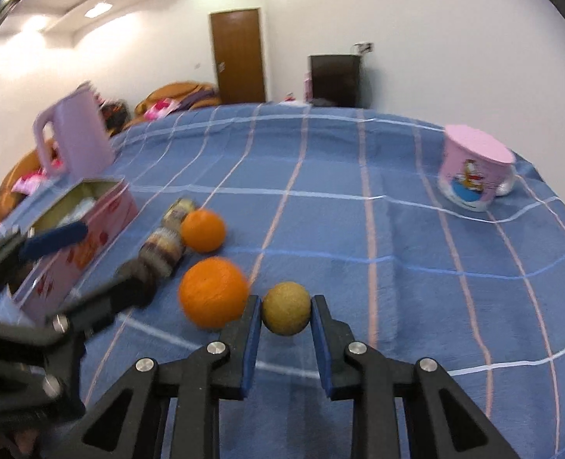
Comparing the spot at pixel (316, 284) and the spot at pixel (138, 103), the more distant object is the spot at pixel (138, 103).
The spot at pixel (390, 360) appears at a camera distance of 7.0 cm.
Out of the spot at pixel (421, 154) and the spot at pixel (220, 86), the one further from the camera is the spot at pixel (220, 86).
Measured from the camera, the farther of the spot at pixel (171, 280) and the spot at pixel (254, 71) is the spot at pixel (254, 71).
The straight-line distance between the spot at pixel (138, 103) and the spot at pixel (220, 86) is 148.2 cm.
